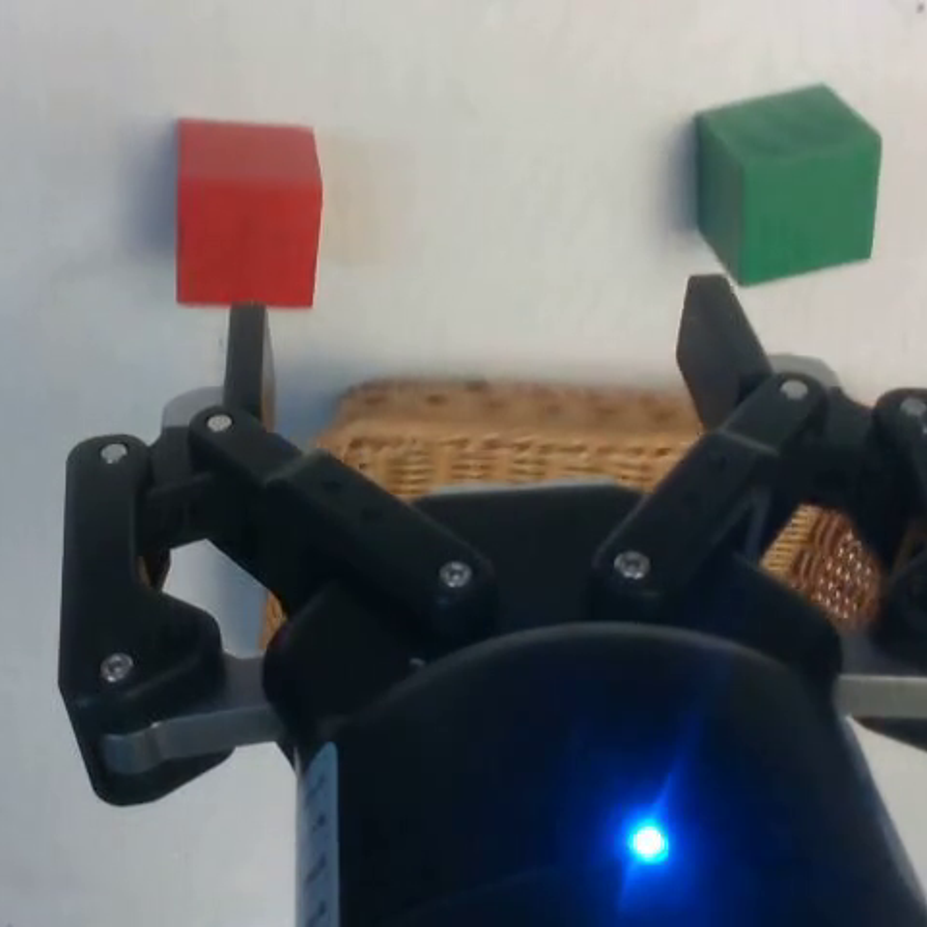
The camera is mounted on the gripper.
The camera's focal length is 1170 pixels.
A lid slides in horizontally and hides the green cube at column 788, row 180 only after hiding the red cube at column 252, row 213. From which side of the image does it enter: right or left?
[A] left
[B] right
A

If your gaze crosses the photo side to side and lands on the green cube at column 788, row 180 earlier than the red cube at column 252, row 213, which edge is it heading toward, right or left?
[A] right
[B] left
B

